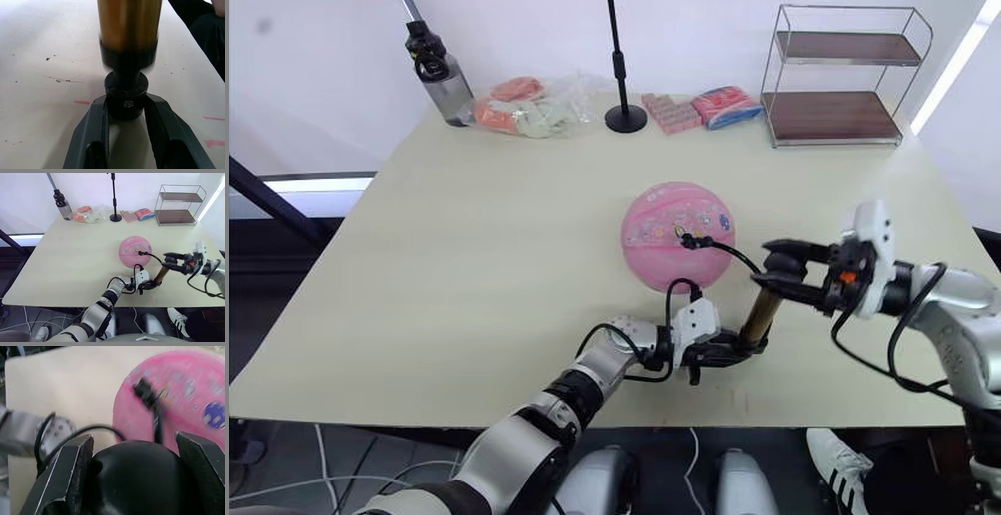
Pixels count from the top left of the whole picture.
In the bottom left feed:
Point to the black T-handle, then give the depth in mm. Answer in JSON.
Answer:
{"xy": [143, 494], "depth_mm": 66}

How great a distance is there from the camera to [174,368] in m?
0.19

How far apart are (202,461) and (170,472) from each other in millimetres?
12

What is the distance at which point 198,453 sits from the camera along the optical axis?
7.1 cm

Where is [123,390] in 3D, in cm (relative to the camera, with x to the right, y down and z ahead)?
(1.3, -4.7, 22.9)

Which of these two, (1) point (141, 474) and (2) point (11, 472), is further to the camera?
(2) point (11, 472)

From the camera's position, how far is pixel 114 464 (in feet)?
0.25

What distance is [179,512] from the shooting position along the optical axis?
2.54 inches

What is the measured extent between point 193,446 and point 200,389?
0.393ft

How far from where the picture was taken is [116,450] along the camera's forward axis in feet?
0.27

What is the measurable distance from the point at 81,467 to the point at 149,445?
3.0 centimetres

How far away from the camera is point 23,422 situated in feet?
0.87

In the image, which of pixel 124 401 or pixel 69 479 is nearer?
pixel 69 479

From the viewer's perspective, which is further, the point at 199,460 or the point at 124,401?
the point at 124,401

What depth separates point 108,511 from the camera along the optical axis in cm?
6.6

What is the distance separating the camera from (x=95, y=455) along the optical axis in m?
0.09

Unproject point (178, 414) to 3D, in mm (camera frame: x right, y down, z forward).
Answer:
(60, -15, 177)
